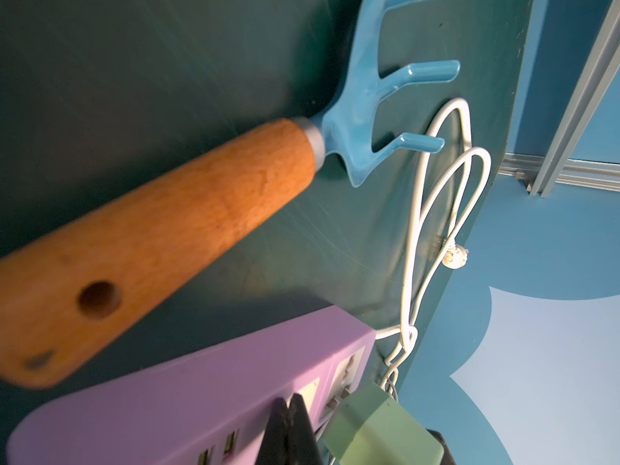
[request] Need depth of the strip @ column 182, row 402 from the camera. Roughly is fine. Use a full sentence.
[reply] The strip @ column 182, row 402 appears at a camera distance of 0.07 metres.
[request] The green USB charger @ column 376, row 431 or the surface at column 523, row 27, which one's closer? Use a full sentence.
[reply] Measured from the camera, the closer of the surface at column 523, row 27 and the green USB charger @ column 376, row 431 is the green USB charger @ column 376, row 431.
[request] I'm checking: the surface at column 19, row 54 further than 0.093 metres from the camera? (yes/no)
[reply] No
